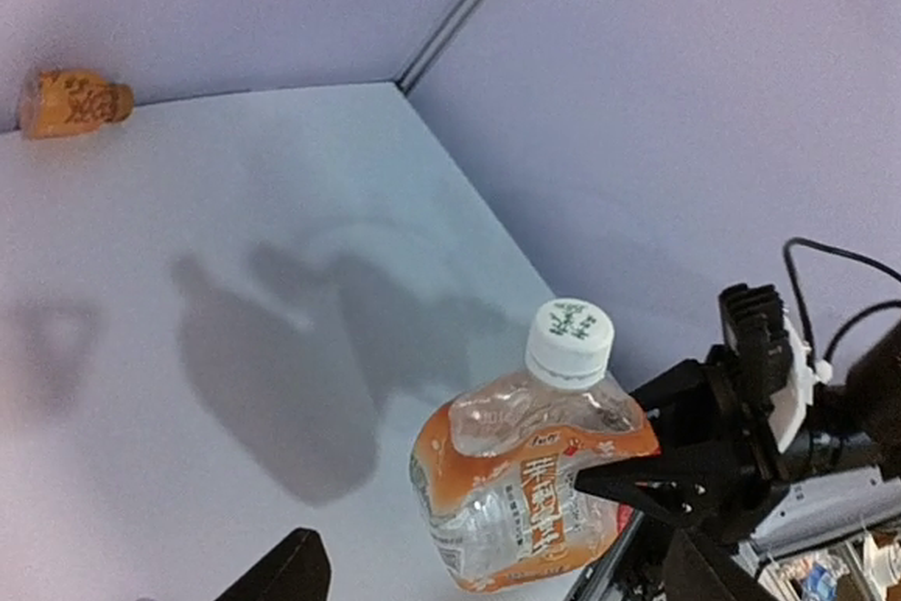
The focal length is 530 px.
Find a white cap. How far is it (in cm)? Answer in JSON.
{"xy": [571, 333], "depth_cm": 18.3}
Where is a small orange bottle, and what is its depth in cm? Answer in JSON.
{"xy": [64, 101], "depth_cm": 34.8}
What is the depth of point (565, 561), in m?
0.27
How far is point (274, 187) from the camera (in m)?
0.54
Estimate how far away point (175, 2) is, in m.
0.41
